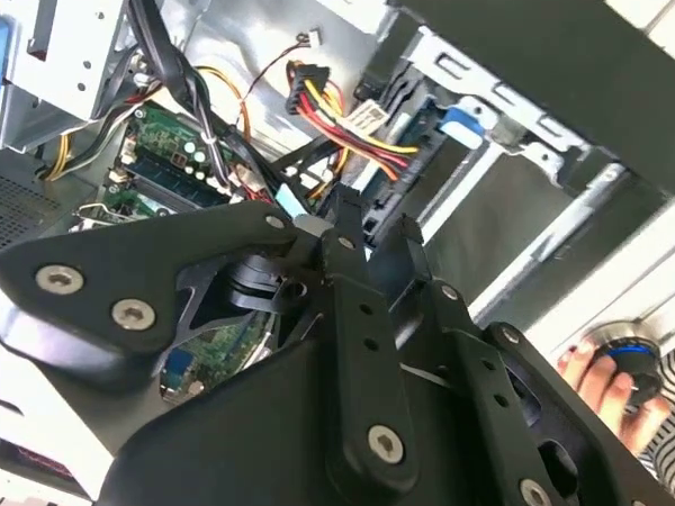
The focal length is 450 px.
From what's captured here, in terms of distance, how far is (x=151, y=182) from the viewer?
329 millimetres

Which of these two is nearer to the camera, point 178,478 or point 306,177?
point 178,478

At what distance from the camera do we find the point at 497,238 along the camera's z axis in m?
0.271

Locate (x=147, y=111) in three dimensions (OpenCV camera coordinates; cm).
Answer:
(-14.1, -10.5, 33.1)

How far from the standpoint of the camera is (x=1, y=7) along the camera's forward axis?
16.6 cm

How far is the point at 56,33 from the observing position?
0.169 meters

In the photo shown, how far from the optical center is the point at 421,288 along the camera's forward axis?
4.81 inches

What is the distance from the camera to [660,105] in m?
0.157

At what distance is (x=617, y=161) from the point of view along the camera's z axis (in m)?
0.171

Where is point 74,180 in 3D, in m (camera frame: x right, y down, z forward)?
(-0.219, -0.060, 0.370)

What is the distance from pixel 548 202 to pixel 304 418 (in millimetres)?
203

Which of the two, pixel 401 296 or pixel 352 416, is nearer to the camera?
pixel 352 416

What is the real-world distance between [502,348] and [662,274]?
38.0 cm

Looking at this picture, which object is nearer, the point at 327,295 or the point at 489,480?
the point at 489,480

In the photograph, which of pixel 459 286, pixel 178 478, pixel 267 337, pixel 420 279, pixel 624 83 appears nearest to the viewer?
pixel 178 478

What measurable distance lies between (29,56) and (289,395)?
7.21 inches

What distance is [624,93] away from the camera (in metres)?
0.156

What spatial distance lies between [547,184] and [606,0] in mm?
158

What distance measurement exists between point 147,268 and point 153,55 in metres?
0.173

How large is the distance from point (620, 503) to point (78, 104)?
217 mm

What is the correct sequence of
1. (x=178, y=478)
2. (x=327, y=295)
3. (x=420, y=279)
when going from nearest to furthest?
(x=178, y=478)
(x=327, y=295)
(x=420, y=279)

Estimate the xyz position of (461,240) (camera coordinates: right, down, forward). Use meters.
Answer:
(0.088, -0.009, 0.316)

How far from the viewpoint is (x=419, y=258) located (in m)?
0.133
